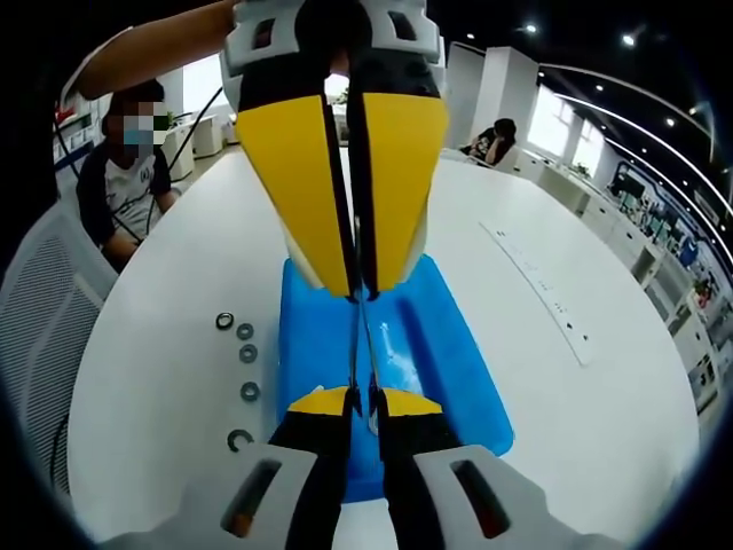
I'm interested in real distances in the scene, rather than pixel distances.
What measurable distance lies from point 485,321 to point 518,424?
11.2cm

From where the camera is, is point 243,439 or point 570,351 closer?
point 243,439

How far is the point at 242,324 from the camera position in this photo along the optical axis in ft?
0.622

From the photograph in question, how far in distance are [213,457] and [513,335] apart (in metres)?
0.287

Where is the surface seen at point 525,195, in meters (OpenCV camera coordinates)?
(0.490, -0.266, 0.613)

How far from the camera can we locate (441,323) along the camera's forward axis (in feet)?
0.560

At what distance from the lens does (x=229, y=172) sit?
18.18 inches

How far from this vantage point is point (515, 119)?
2.906m

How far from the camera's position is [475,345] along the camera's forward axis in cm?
14.1

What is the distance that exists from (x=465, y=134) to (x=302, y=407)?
15.579ft

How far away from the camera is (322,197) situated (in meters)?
0.048

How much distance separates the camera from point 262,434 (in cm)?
12.8

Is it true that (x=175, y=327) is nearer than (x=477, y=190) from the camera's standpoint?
Yes

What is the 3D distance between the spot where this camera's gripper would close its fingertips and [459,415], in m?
0.067

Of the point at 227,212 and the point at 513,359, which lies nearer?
the point at 513,359

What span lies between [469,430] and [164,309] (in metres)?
0.289

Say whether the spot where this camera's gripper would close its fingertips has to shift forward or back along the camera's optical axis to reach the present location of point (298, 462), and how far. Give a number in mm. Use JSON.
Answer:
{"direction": "back", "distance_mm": 75}

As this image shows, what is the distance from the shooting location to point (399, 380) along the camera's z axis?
171 millimetres

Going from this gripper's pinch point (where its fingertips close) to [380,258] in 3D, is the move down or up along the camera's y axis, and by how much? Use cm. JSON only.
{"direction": "up", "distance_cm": 6.6}

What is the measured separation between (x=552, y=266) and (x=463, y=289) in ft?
0.728

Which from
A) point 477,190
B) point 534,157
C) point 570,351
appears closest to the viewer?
point 570,351

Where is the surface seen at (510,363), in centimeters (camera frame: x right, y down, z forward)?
(13.3, 7.9, 19.1)

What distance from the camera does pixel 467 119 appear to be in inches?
133.60

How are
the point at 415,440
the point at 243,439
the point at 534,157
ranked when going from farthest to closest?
the point at 534,157
the point at 243,439
the point at 415,440

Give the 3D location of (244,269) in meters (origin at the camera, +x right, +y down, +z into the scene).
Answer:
(-0.135, -0.011, 0.239)

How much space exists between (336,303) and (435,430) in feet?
0.521

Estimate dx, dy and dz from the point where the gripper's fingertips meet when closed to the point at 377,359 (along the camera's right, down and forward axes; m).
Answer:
(0.002, 0.000, 0.058)
